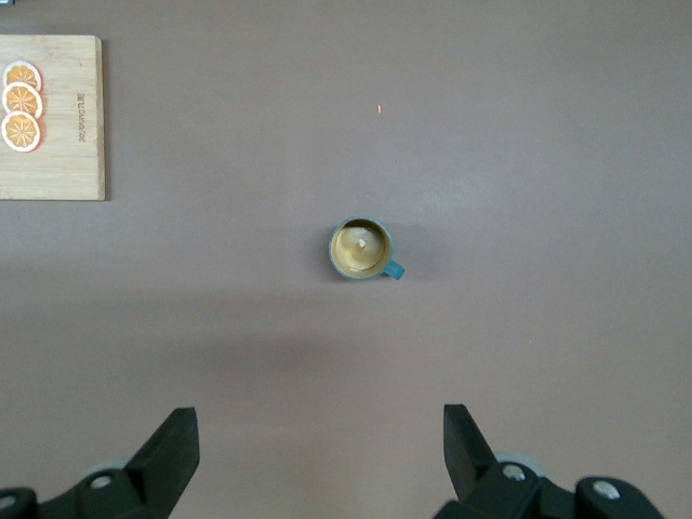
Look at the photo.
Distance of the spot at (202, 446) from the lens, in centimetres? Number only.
65.1
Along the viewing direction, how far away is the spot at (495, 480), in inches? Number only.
4.0
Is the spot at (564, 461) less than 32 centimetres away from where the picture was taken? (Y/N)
N
